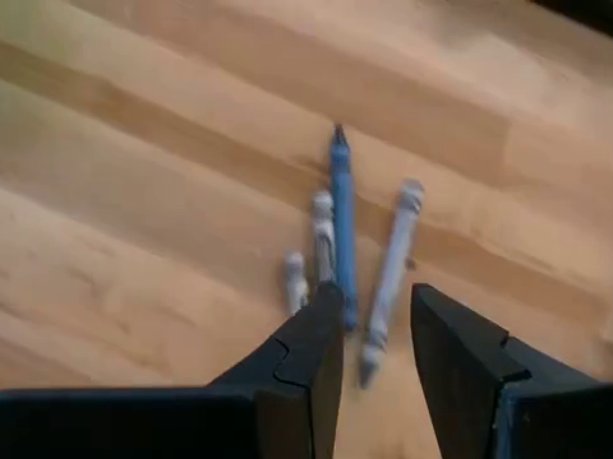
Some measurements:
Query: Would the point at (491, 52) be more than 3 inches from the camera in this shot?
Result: Yes
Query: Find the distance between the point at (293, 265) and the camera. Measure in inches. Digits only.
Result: 7.2
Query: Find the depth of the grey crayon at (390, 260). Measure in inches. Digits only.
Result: 7.2
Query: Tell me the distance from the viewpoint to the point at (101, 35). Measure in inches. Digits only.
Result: 7.7
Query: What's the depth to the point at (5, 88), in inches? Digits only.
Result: 7.7
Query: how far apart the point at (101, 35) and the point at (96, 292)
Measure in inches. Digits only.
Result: 4.6
